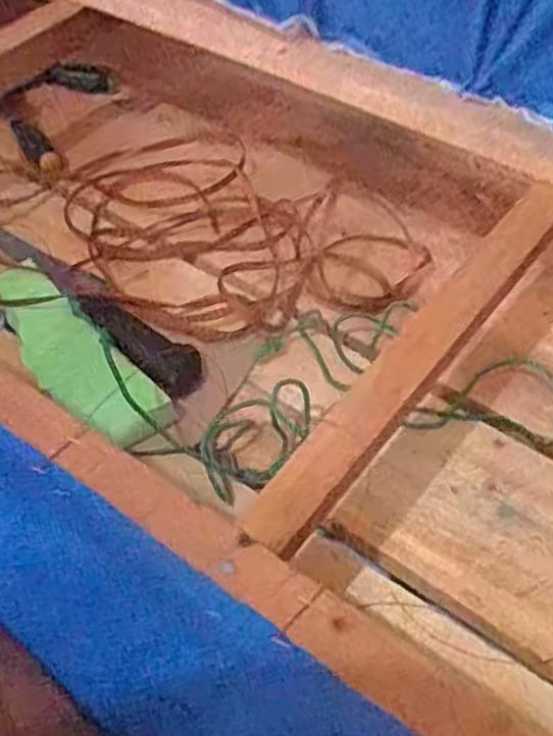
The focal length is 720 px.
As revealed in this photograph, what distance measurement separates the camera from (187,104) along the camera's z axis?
2.951ft

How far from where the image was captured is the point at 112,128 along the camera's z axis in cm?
81.4

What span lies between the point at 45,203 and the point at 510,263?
464 millimetres

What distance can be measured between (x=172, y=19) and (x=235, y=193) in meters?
0.17

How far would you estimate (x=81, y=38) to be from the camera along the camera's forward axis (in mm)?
769

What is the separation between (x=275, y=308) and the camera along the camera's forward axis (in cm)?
64.1

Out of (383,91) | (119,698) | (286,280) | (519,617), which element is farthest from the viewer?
(286,280)

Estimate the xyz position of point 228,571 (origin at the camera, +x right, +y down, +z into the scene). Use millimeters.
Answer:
(-23, 96, 331)

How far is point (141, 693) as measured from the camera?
0.30 metres

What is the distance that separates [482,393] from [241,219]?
278 millimetres

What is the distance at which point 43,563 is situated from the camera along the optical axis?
33.3 centimetres

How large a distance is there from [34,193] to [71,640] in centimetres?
54.4

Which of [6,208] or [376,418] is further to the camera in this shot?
[6,208]

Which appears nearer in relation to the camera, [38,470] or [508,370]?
[38,470]

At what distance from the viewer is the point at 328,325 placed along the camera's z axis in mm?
636

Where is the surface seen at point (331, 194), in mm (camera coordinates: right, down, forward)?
(48, -158, 692)

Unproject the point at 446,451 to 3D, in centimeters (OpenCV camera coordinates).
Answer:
(12.8, 6.4, 56.1)

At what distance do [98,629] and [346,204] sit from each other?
503 mm

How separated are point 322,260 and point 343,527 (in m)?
0.27

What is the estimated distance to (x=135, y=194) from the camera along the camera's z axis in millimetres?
748

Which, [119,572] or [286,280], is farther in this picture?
[286,280]

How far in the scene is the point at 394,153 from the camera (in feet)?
2.73

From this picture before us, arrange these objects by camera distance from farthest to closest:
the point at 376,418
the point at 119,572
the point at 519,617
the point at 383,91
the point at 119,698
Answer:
the point at 383,91 > the point at 519,617 > the point at 376,418 > the point at 119,572 > the point at 119,698
